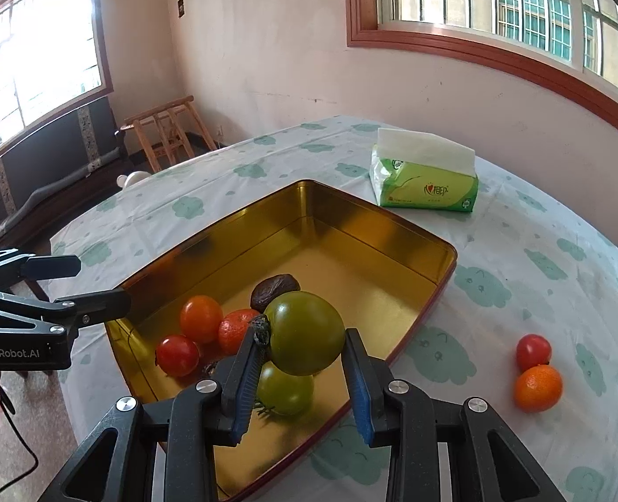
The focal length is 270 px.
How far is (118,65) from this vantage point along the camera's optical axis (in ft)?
5.483

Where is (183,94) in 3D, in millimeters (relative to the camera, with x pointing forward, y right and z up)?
(2256, -1277, 1640)

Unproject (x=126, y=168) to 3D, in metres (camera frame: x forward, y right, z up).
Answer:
(1.736, -1.441, 0.681)

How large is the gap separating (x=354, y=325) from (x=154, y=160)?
128.4 cm

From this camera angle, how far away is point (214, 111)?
1850 mm

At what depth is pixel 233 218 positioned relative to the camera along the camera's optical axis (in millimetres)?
237

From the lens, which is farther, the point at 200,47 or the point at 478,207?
the point at 200,47

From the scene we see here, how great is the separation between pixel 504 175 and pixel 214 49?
1929 mm

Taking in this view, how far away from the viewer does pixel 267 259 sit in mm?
261

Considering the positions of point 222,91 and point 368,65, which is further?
point 222,91

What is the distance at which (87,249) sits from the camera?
0.957 feet

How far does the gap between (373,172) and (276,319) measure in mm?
284

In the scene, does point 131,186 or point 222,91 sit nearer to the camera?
point 131,186

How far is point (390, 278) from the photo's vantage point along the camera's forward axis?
23.7 centimetres

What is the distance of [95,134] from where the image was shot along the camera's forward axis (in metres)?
1.686

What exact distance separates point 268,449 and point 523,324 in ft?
0.780

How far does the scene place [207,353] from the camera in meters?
0.184
